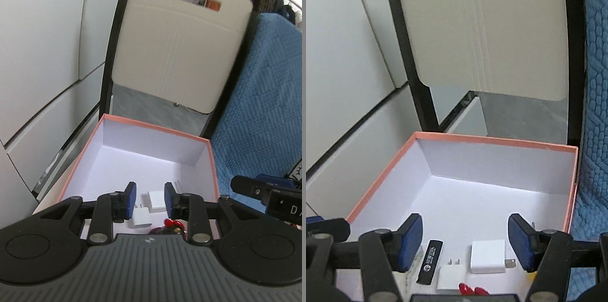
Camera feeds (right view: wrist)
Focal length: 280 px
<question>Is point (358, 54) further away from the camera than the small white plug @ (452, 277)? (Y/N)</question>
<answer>Y</answer>
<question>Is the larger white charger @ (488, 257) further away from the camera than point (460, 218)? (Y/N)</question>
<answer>N</answer>
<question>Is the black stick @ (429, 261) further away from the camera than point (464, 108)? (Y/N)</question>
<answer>N</answer>
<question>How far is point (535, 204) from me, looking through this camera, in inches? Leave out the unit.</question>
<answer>18.3</answer>
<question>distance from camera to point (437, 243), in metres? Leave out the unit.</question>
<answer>0.429</answer>
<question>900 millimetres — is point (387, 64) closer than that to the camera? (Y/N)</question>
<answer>Y</answer>
